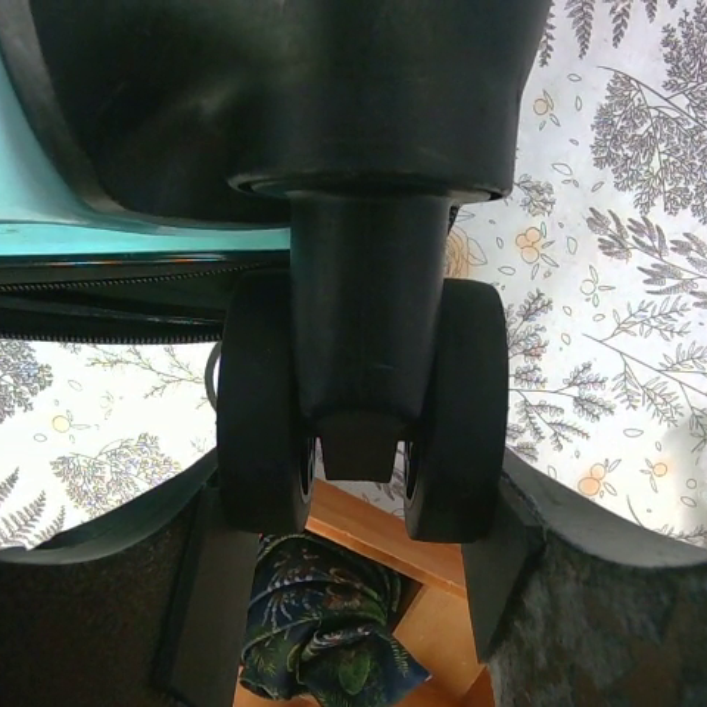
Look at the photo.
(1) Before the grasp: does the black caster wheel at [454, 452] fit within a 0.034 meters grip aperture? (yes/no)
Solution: Yes
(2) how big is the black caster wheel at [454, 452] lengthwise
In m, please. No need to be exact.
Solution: 0.05 meters
